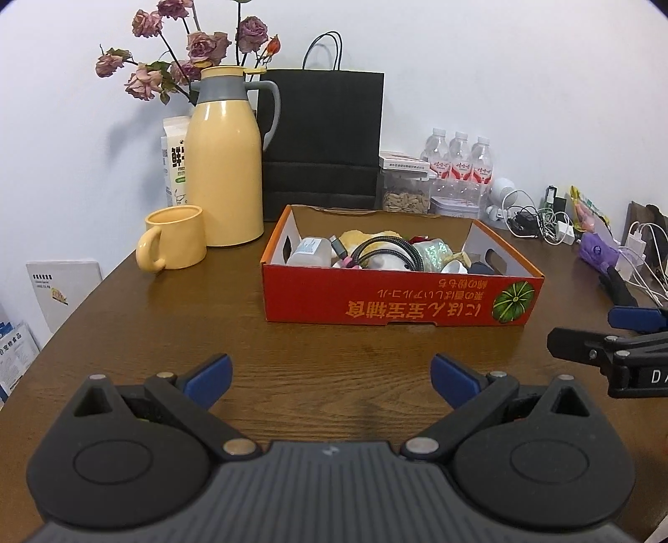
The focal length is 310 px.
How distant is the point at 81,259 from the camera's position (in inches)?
30.20

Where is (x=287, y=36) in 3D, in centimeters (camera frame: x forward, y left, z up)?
(55.8, 10.3, 56.2)

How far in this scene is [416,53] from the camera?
0.587 meters

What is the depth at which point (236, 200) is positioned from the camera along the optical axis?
49.0cm

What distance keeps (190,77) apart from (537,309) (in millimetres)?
688

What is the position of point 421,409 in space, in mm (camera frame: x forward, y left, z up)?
(239, -75, -109)

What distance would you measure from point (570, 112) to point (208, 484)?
1.098 meters

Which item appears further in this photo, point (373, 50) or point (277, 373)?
point (373, 50)

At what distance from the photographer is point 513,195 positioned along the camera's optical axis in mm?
696

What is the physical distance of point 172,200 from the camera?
54.8 centimetres

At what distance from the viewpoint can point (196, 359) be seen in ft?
0.907

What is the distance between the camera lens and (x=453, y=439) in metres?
0.061

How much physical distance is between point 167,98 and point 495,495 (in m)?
0.670

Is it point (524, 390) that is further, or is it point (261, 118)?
point (261, 118)

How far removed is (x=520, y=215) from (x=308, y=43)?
701 mm

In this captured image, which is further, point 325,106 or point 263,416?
point 325,106

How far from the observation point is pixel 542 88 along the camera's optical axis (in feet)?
2.002

